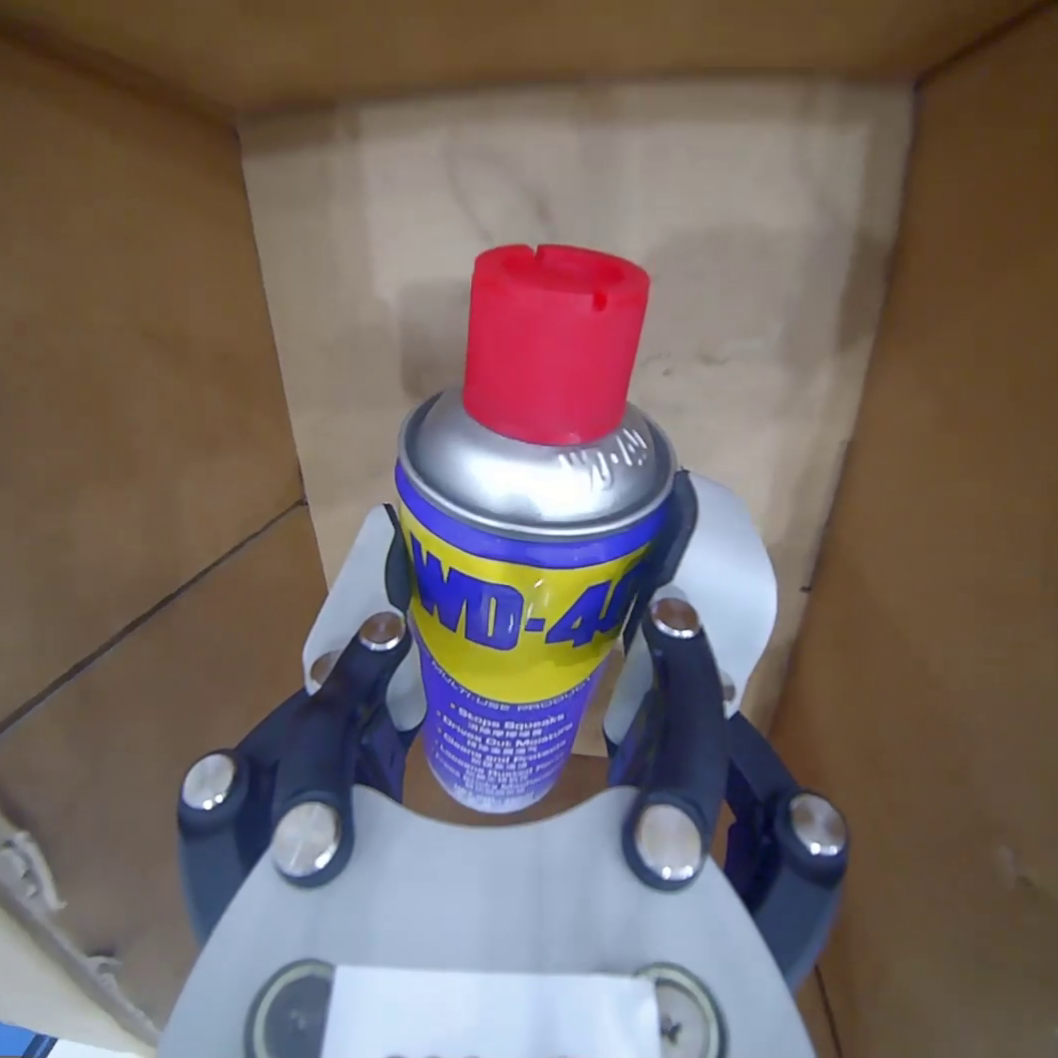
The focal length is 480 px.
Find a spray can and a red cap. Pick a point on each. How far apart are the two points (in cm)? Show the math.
Spray can: at (532, 479), depth ~ 8.8 cm
Red cap: at (554, 318), depth ~ 7.5 cm
Gap in the image plane ~ 2.5 cm
Depth gap = 8.8 - 7.5 = 1.3 cm
Distance = sqrt(gap in the image plane**2 + depth gap**2) = sqrt(2.5**2 + 1.3**2) = 2.8 cm
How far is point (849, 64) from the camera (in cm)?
11.5
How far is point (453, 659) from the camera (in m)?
0.112
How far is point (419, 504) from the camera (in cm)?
9.5
